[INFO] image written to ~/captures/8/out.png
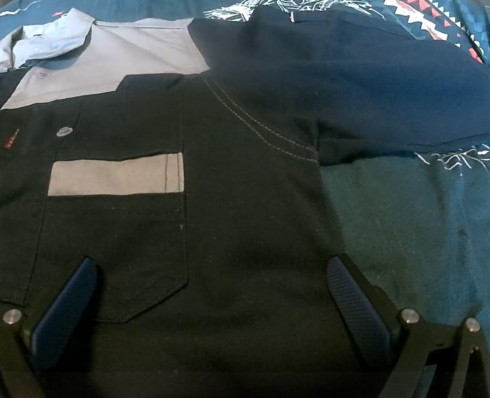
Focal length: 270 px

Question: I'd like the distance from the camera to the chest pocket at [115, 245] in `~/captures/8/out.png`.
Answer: I'd say 106 mm.

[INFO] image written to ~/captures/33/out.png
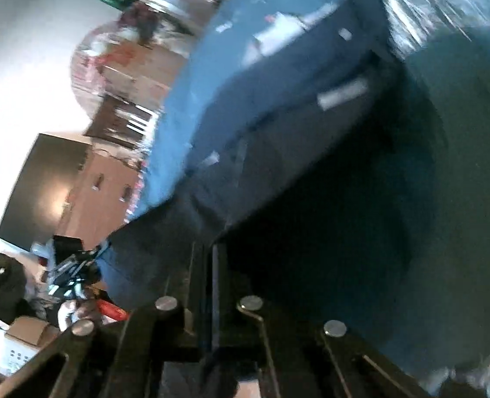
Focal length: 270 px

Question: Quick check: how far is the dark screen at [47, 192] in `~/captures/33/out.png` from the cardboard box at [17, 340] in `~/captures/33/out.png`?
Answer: Somewhere around 1056 mm.

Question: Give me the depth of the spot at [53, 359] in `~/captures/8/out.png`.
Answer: That's 54 mm.

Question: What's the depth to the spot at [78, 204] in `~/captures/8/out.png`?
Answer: It's roughly 114 mm from the lens.

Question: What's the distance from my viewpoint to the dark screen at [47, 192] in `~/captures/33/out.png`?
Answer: Maybe 1486 mm.

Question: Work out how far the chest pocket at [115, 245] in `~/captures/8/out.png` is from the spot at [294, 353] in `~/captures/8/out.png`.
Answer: Close to 87 mm.

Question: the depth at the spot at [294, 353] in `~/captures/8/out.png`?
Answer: Roughly 88 mm.

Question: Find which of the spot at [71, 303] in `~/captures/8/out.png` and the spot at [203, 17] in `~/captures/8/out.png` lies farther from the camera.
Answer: The spot at [203, 17] in `~/captures/8/out.png` sits farther back.

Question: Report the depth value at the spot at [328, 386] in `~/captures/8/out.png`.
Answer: Close to 72 mm.

